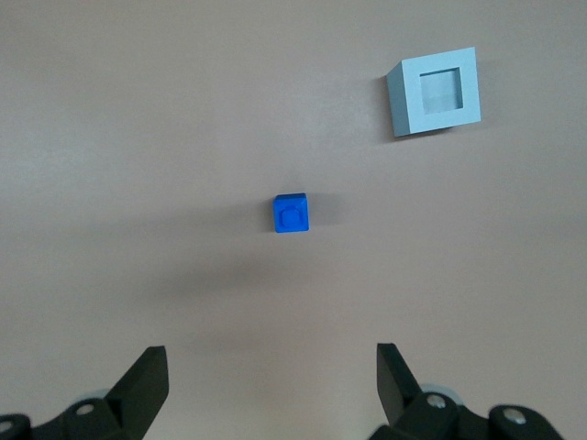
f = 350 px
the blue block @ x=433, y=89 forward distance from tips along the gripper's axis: 321 millimetres
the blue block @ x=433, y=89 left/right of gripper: right
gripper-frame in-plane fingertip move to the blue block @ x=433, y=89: right 181 millimetres / up 182 millimetres
